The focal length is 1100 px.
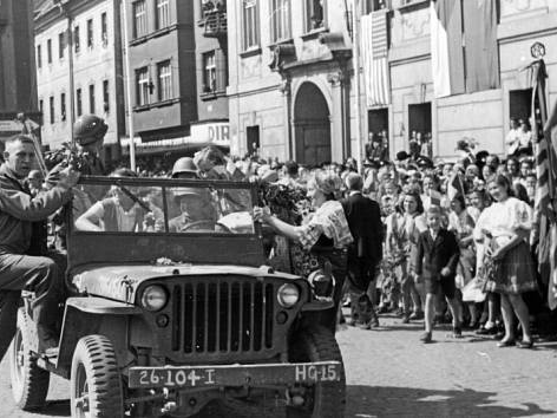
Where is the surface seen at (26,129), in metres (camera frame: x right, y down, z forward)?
(-2.08, -0.66, 9.04)

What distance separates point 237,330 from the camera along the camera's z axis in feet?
22.3

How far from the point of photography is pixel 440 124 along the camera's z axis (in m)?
23.4

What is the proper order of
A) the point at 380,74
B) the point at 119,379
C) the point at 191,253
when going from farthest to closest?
1. the point at 380,74
2. the point at 191,253
3. the point at 119,379

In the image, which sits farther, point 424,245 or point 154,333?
point 424,245

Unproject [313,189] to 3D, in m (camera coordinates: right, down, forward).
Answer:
(0.30, -0.17, 9.39)

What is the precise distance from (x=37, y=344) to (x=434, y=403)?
309 centimetres

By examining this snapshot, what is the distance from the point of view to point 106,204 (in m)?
7.96

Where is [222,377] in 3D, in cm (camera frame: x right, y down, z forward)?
(-33, 100, 652)

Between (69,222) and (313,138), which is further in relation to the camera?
(313,138)

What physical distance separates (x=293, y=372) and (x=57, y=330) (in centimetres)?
210

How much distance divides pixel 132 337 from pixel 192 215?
1446 millimetres

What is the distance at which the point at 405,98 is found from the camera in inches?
978

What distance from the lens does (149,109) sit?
4614cm

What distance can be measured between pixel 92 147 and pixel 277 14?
75.2 ft

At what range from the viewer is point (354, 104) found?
27439 mm

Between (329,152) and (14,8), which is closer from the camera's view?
(329,152)

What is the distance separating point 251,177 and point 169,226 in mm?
1122

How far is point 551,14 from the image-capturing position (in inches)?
781

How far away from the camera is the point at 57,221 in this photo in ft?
26.9

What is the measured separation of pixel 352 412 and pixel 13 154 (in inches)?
125

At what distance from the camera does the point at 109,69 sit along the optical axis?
50.4m

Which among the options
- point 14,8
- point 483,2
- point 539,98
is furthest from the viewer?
point 14,8
